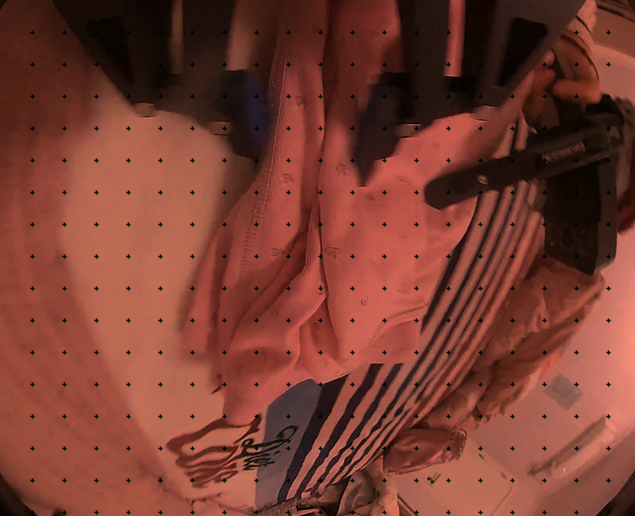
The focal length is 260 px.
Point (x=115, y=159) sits 7.9 centimetres from the camera.
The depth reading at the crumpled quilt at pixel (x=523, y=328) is 56.4 centimetres.
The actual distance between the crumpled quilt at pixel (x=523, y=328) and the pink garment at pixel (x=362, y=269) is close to 75.7 centimetres.
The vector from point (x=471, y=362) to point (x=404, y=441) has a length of 35.7 centimetres.
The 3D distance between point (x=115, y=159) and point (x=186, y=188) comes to 3.7 centimetres.
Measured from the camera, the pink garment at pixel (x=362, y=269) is 12.0 centimetres away.
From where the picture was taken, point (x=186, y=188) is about 10.4 centimetres away.
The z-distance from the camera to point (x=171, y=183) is 9.9 centimetres.
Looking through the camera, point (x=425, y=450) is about 64.9 centimetres away.
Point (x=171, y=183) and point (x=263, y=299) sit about 6.7 centimetres from each other.
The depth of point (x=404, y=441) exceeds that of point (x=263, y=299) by 58.9 centimetres.
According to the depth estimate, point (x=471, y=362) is 71.7 centimetres from the camera.
